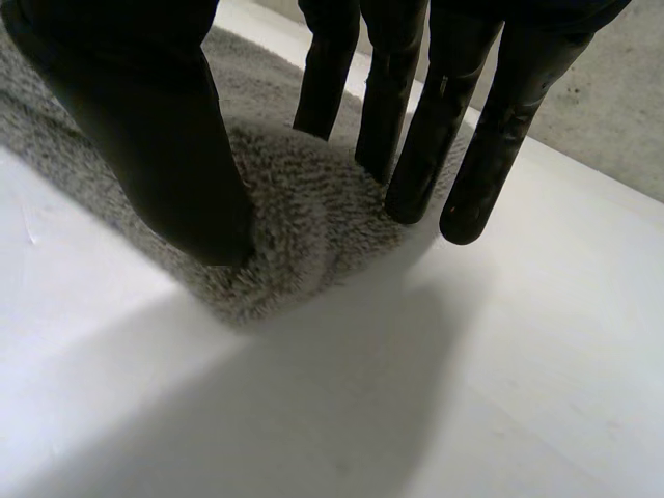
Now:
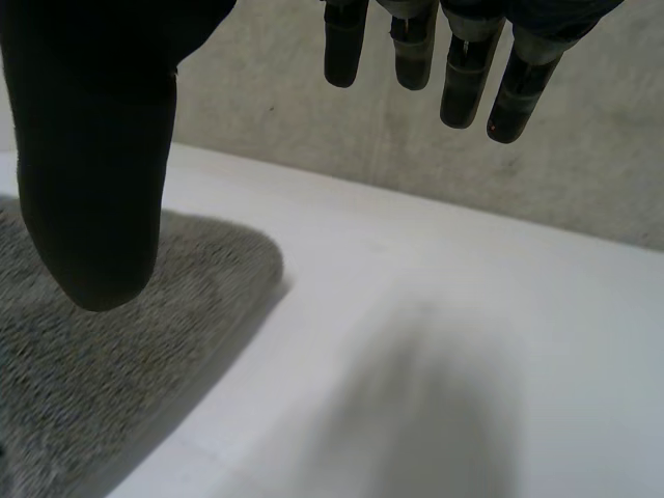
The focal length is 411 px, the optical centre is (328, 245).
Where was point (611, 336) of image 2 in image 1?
[628, 252]
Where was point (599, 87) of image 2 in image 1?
out of view
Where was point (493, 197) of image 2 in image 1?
[545, 124]
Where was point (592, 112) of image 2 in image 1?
out of view
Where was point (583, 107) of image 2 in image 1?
out of view
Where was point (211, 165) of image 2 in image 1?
[264, 17]
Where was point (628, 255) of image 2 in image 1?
out of view
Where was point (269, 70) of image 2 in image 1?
out of view
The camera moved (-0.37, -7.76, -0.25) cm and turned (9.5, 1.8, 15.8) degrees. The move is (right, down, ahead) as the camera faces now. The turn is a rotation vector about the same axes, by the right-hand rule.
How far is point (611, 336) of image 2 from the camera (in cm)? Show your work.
Match in image 1: (628, 252)
Lens distortion: small
With the camera's turn undone = (628, 252) rotated by (-9.5, -1.8, -15.8) degrees = (609, 240)
Disparity in y = 240 - 336 = -96 px
Pixels from centre = 240 - 245 = -5 px
Depth = (focal length × move down - pixels from centre × move ahead) / disparity = (411 × (-7.76) - (-5) × (-0.25)) / (-96) = (-3189.36 - 1.25) / (-96) = -3190.61 / (-96) = 33.2 cm
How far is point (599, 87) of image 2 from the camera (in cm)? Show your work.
Match in image 1: out of view, so can't triangulate
Depth ≈ 51.0 cm
